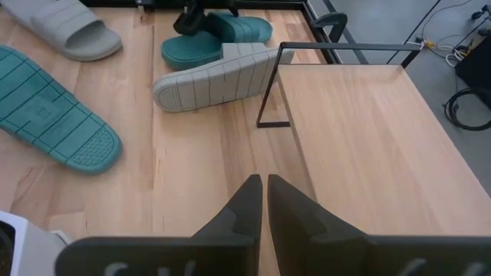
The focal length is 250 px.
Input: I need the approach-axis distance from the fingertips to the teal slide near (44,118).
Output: 24.8cm
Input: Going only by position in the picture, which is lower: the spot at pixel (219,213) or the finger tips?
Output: the spot at pixel (219,213)
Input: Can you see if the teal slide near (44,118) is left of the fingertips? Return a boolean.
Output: true
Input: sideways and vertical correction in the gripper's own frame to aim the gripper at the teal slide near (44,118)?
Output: left: 29.8cm; down: 4.0cm
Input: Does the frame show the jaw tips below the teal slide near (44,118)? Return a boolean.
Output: true
